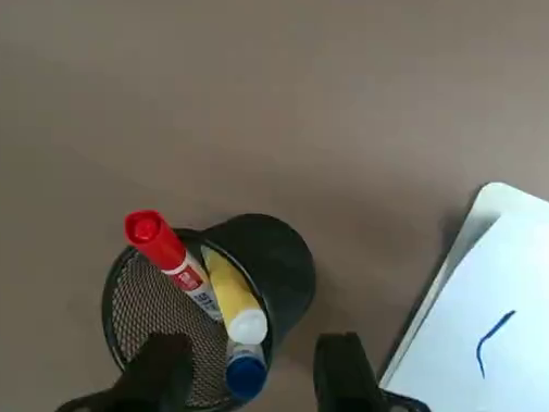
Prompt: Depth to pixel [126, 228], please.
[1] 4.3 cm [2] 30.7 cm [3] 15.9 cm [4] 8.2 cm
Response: 3

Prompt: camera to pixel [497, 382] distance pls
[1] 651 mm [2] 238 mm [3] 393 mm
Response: 2

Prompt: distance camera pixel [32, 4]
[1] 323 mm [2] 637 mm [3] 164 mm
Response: 1

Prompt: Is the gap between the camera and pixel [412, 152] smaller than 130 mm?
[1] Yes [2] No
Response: 2

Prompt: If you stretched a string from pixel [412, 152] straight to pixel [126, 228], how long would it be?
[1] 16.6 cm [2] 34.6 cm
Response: 1

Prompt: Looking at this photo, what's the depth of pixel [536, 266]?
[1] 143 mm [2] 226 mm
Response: 2

